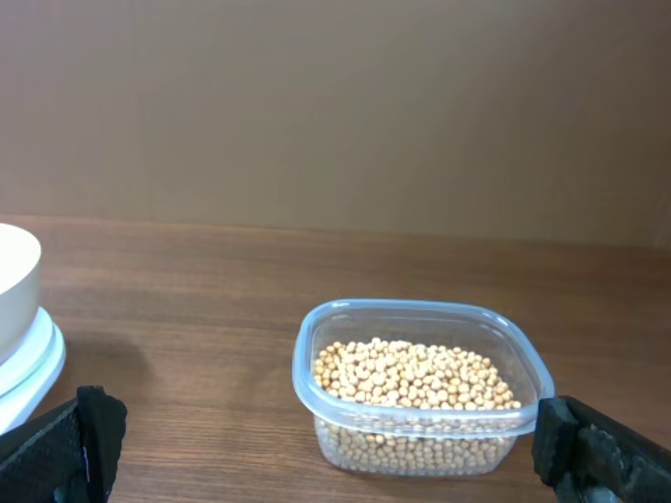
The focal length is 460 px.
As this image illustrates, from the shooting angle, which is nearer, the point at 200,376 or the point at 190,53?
the point at 200,376

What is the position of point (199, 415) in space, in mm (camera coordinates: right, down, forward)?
(-100, 120, 329)

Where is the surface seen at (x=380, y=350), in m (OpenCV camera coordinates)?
(0.034, 0.073, 0.339)

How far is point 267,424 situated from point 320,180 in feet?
1.19

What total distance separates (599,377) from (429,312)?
177 mm

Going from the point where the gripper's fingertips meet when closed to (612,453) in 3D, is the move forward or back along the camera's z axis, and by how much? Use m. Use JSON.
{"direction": "back", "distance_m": 0.021}

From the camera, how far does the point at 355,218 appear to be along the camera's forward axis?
63.8 centimetres

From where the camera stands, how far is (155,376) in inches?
14.19

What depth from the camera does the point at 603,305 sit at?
0.51m

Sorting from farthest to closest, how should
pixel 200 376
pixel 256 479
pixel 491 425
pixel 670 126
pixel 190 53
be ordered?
pixel 670 126 → pixel 190 53 → pixel 200 376 → pixel 256 479 → pixel 491 425

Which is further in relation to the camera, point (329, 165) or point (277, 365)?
point (329, 165)

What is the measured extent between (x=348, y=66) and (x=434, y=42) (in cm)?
10.5

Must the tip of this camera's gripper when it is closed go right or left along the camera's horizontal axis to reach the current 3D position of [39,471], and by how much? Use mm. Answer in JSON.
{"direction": "left", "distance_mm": 46}

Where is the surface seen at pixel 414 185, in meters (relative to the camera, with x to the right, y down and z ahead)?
(0.107, -0.090, 0.618)

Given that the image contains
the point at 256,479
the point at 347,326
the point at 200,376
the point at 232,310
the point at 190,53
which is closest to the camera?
the point at 256,479

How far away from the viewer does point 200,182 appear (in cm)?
60.8

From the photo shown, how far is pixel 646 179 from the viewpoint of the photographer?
0.62 metres

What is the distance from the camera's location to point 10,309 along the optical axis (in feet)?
0.93

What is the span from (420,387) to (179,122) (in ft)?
1.47

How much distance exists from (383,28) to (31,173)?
49.3cm

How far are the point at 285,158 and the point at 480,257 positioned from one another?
0.939 feet

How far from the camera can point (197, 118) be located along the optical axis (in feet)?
1.87

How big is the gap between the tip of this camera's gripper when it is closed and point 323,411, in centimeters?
16.9

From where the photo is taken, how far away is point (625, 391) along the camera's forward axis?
0.38 m

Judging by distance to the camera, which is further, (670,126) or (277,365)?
(670,126)

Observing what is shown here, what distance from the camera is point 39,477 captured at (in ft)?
0.24

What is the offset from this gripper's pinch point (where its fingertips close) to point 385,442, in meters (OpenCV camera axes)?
(0.030, 0.077, 0.170)
